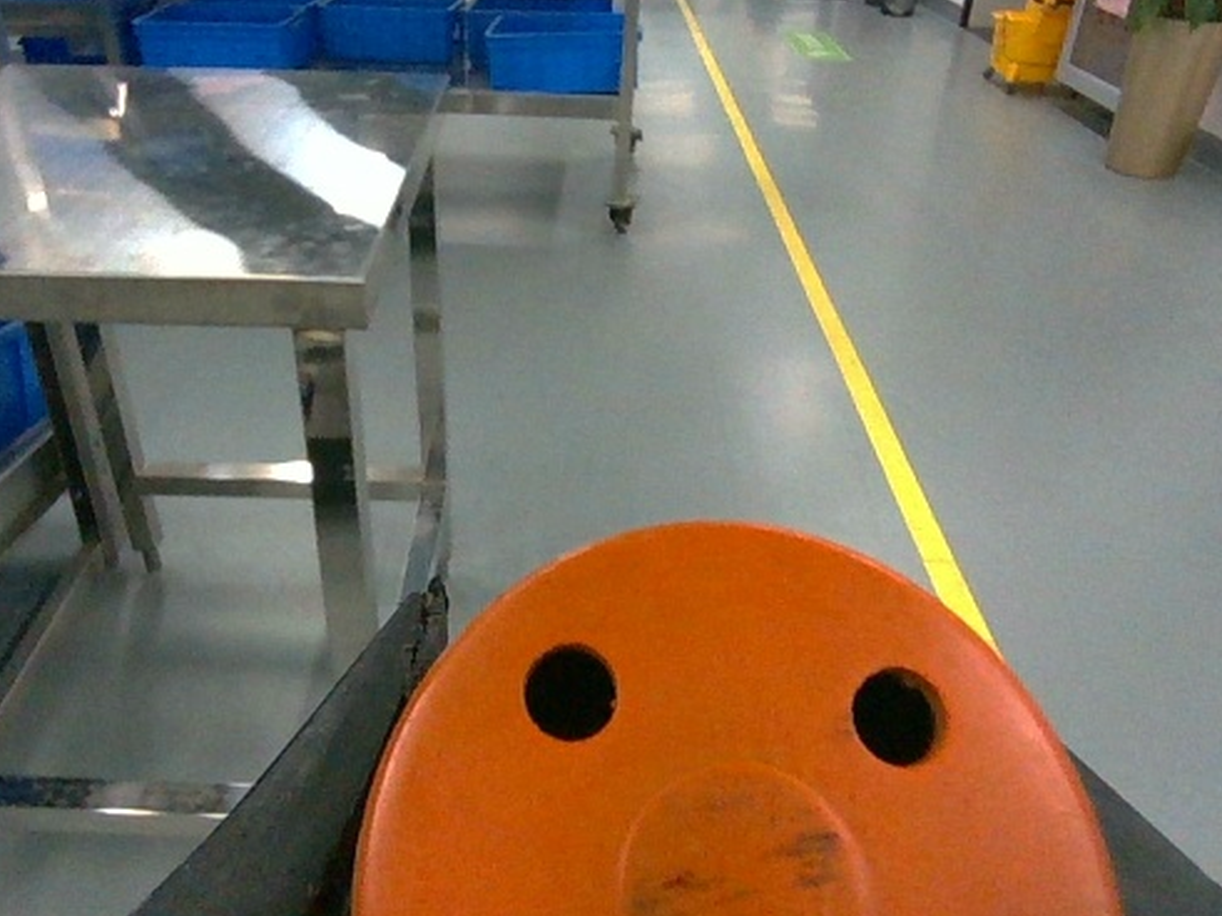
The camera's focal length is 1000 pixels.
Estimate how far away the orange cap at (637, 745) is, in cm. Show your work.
True size ≈ 4.6 cm
Edge pixels: (387, 745), (1061, 745)
Apparent size = 1061 - 387 = 674 px
Distance = focal length × true size / apparent size = 1000 × 4.6 / 674 = 6.8 cm
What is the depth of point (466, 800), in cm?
6.4
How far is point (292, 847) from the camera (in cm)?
6.6
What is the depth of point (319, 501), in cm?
80.8
